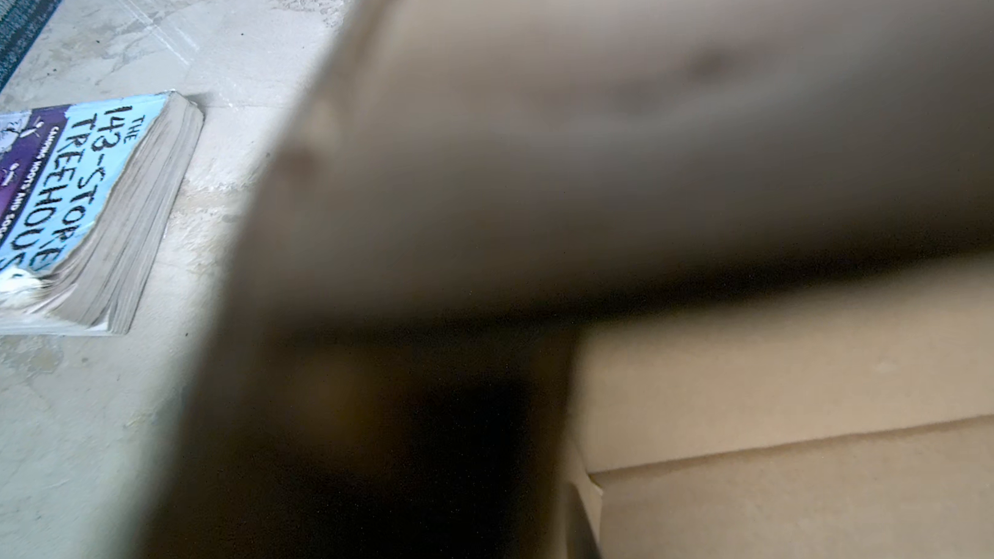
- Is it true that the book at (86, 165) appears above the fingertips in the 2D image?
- yes
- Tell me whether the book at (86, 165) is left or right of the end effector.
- left
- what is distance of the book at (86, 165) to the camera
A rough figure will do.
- 22 centimeters
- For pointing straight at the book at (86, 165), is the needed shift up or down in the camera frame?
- up
